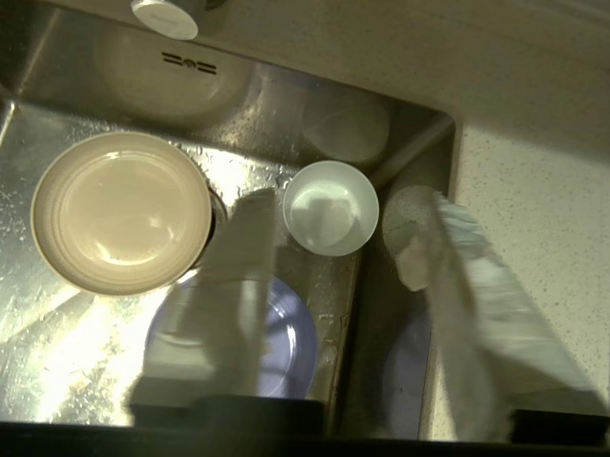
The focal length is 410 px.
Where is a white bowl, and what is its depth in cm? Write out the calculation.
Location: (330, 207)
Edges: (331, 160), (331, 256)
Apparent size = 256 - 160 = 96 px
Physical size ~ 12.2 cm
Depth = focal length * physical size / apparent size = 410 * 12.2 / 96 = 52.1 cm
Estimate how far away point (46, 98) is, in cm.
48.8
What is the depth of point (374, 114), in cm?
40.6
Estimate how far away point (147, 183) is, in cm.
50.5
